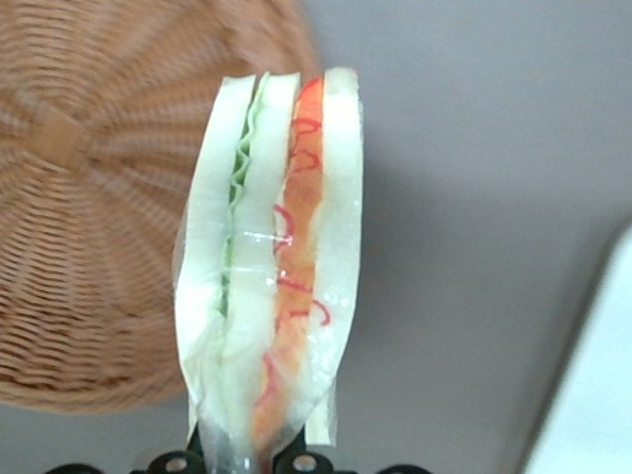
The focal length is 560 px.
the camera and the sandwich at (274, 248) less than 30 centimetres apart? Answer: Yes
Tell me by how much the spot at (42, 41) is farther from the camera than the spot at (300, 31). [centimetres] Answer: 5.1 centimetres
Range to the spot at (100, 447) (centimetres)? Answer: 37.9 centimetres
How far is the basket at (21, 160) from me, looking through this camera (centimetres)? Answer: 31.3 centimetres
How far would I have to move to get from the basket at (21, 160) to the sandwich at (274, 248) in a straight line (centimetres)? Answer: 24.1 centimetres
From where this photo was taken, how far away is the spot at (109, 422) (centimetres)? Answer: 37.3 centimetres
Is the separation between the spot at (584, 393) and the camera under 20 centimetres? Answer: No
